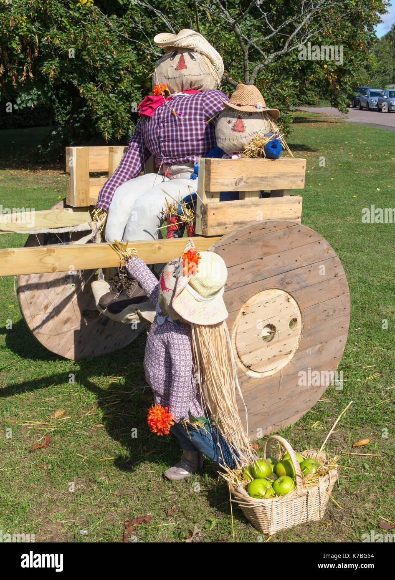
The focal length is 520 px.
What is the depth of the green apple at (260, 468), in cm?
269.7
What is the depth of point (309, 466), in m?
2.73
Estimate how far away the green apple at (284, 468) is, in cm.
273.2
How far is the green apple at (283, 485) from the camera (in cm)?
259.8
